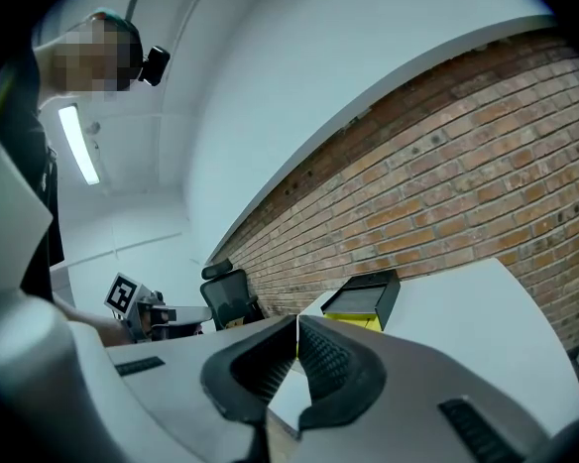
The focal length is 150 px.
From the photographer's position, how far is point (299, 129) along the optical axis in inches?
22.10

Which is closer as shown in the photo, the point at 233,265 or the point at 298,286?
the point at 298,286

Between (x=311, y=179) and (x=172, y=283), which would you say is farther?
(x=172, y=283)

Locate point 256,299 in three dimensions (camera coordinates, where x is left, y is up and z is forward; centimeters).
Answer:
(26.8, -53.7, 111.0)

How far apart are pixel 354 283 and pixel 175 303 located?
8.754 feet

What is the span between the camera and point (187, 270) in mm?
2263

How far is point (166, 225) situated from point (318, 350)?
3.108 meters

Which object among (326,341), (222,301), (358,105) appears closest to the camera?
(326,341)

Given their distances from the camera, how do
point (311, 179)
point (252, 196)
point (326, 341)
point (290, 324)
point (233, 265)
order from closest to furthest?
point (326, 341)
point (290, 324)
point (311, 179)
point (252, 196)
point (233, 265)

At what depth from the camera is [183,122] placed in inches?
59.85

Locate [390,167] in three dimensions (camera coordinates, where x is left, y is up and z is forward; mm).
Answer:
(-371, 247, 470)

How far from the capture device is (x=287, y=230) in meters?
0.939

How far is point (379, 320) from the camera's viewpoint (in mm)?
307

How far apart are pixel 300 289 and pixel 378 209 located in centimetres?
68.9

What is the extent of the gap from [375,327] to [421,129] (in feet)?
2.143

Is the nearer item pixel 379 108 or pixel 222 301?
pixel 379 108

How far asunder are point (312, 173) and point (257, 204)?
1.476 feet

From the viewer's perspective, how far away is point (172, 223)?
7.689ft

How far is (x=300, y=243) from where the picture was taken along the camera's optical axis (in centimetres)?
87.3

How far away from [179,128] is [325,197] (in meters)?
2.236

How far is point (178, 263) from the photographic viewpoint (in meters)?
2.214

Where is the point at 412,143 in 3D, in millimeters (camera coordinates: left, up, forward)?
(-428, 320, 390)

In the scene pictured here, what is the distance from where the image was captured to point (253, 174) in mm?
843
